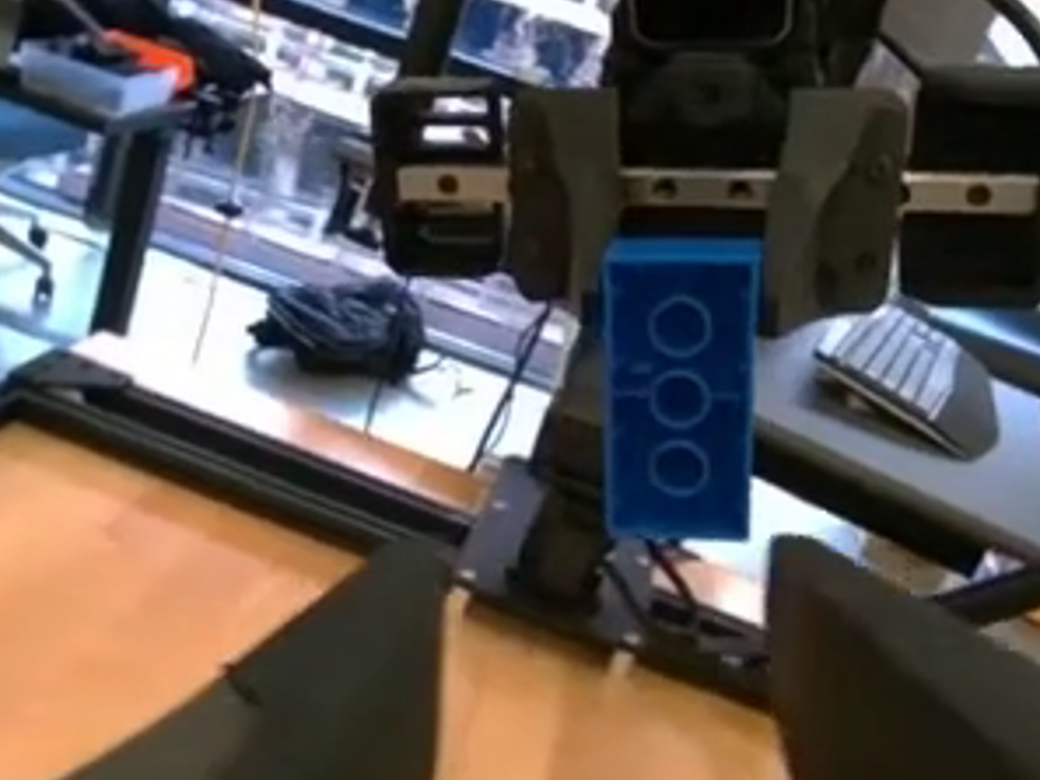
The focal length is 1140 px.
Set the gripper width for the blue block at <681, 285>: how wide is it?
Maybe 3.1cm.
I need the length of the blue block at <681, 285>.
I make the blue block at <681, 285> about 6.7cm.
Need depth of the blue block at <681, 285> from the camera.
That's 23.8cm.
